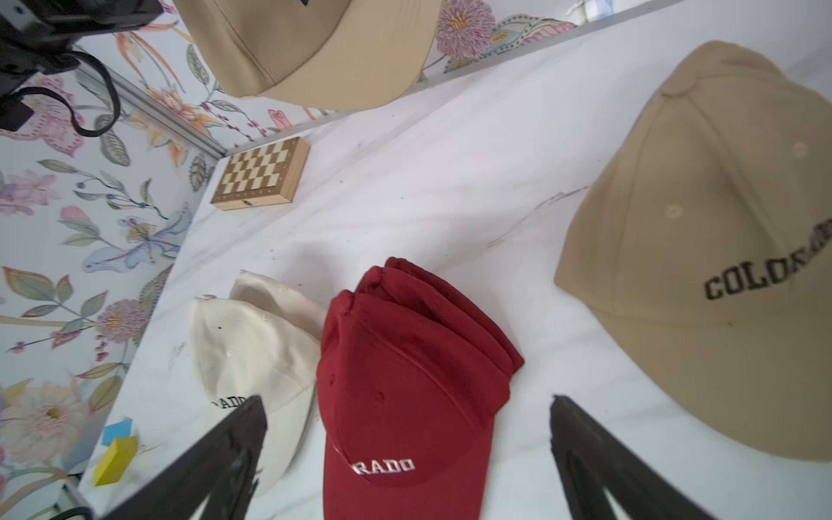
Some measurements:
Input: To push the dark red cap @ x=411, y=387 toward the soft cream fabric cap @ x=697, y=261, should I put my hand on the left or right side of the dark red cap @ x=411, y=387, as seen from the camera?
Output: left
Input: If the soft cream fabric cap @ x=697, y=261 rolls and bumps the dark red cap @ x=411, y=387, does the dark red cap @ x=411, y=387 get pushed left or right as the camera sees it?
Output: left
